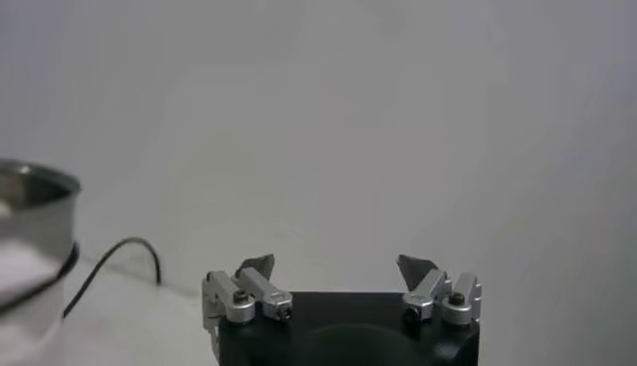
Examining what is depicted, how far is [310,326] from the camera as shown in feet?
0.450

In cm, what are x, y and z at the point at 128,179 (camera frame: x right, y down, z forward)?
(-34.5, -0.9, 57.7)

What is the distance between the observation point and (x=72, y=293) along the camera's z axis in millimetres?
526

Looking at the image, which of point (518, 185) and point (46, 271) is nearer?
point (46, 271)

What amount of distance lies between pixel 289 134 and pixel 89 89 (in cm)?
39.7

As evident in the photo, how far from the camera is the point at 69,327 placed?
0.449 metres

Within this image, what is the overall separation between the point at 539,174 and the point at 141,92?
62.1cm

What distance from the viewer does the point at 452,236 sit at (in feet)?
1.493

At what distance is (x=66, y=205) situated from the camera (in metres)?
0.288

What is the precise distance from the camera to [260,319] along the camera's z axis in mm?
142

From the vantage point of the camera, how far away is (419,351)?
0.403 ft

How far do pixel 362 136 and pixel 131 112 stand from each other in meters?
0.404

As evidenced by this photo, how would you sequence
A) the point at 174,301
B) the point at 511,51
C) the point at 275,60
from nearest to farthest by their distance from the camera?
the point at 511,51 < the point at 275,60 < the point at 174,301

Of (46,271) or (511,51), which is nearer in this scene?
(46,271)

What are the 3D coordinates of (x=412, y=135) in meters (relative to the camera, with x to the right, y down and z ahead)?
(0.125, -0.067, 0.451)

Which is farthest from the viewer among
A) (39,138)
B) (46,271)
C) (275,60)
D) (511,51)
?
(39,138)

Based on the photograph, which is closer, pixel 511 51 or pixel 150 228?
pixel 511 51

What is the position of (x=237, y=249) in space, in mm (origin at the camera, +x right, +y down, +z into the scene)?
(-140, 107, 536)

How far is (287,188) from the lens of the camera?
50.2 cm

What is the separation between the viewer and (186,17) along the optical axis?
51.0 centimetres

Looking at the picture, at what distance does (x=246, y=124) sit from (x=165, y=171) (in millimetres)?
172

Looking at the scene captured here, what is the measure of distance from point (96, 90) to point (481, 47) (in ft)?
2.077

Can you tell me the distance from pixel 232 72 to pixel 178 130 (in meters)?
0.136
